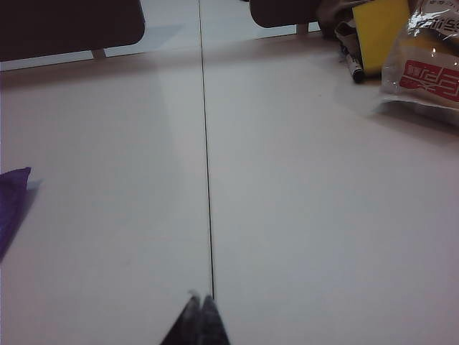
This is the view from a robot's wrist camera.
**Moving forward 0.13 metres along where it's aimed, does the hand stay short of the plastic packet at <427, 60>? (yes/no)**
yes

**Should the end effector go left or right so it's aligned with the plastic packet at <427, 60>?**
right

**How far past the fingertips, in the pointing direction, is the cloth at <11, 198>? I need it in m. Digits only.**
0.188

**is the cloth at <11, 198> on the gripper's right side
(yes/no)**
no

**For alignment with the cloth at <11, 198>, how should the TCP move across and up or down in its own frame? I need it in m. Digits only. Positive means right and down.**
[-0.208, 0.104]

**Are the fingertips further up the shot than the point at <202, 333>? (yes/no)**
yes

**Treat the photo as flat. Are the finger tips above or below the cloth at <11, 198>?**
below

